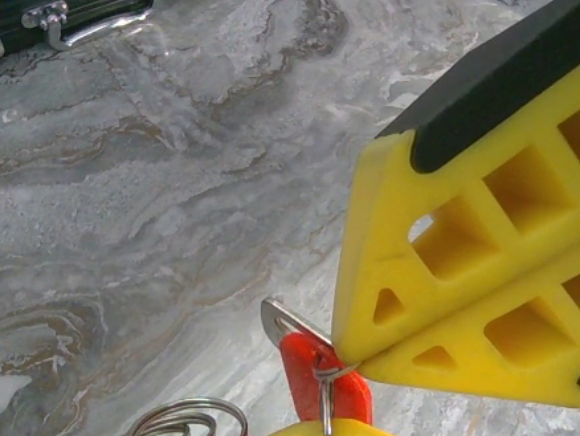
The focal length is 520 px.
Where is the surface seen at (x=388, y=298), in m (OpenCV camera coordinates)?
(0.015, 0.013, 0.079)

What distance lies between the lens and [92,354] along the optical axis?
0.280m

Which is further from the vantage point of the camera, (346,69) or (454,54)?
(454,54)

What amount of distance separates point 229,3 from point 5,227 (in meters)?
0.295

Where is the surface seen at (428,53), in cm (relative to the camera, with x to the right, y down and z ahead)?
(13.3, -15.7, 50.2)

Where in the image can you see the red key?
(311, 384)

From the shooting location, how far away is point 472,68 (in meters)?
0.074

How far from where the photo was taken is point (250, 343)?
0.974ft

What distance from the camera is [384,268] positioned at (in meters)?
0.075

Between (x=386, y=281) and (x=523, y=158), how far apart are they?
0.025m

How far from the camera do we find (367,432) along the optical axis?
0.081 metres

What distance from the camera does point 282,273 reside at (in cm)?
32.9

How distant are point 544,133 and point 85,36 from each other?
431 mm

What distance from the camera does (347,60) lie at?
0.474 metres

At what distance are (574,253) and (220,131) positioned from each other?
347 millimetres

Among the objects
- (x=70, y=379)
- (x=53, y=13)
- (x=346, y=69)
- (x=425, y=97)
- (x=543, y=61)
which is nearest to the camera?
(x=543, y=61)

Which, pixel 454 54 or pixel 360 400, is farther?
pixel 454 54

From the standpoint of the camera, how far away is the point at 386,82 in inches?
18.25
